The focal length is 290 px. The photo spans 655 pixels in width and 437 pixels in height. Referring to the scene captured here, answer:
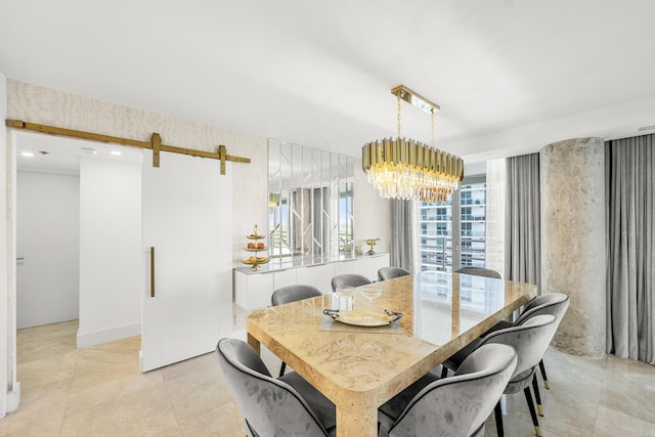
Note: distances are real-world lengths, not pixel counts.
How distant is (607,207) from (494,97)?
6.37 ft

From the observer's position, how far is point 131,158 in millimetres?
3328

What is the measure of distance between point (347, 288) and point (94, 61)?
2.62 metres

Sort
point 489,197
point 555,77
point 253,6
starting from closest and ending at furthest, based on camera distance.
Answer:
1. point 253,6
2. point 555,77
3. point 489,197

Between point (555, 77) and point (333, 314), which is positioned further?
point (555, 77)

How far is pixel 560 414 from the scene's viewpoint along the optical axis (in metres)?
2.09

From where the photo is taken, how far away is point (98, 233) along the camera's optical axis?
134 inches

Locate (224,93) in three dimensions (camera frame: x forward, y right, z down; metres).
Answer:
(2.37, -0.85, -1.04)

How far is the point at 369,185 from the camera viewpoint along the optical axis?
15.7 feet

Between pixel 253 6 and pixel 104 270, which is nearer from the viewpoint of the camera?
pixel 253 6

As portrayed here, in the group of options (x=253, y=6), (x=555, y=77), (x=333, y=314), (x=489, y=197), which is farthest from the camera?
(x=489, y=197)

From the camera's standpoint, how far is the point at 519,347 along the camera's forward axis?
1.58 metres

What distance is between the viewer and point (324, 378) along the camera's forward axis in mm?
1146

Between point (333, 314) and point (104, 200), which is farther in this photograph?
point (104, 200)

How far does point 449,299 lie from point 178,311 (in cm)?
259

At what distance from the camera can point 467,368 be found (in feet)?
4.45

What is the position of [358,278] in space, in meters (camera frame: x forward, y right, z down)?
(3.03, 0.33, 0.64)

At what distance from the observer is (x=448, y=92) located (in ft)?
7.72

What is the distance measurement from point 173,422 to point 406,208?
158 inches

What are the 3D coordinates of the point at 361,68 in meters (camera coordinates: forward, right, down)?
(1.97, 0.24, -1.04)

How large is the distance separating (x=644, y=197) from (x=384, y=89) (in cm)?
294

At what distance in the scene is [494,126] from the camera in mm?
3213

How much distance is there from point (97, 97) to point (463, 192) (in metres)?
4.49
